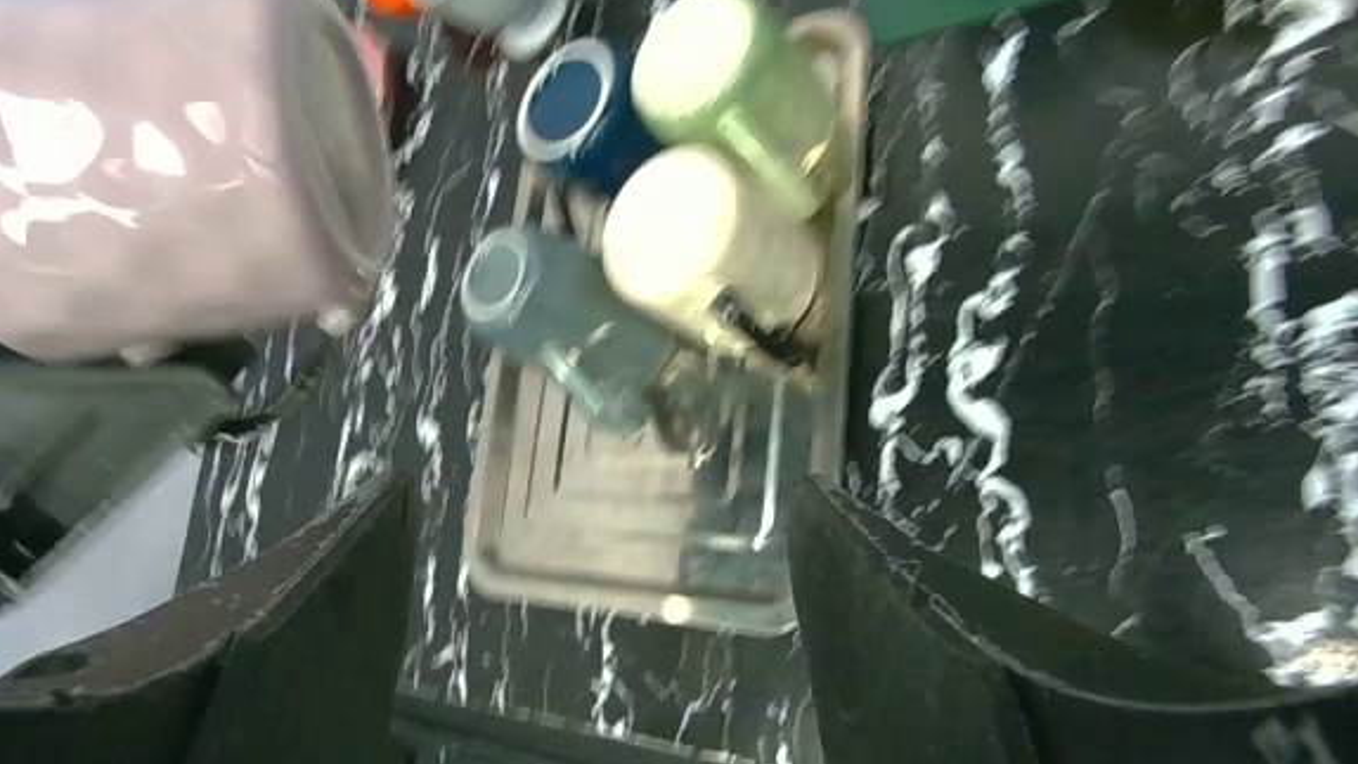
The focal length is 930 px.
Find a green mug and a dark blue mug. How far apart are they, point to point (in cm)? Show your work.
Green mug: at (722, 81), depth ≈ 46.0 cm
Dark blue mug: at (585, 136), depth ≈ 51.8 cm
Difference across the image ≈ 7.1 cm
Depth difference = 51.8 − 46.0 = 5.8 cm
Distance = √(difference across the image² + depth difference²) = √(7.1² + 5.8²) = 9.2 cm
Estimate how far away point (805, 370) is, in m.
0.49
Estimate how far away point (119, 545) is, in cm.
82.4
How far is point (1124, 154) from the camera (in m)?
0.42
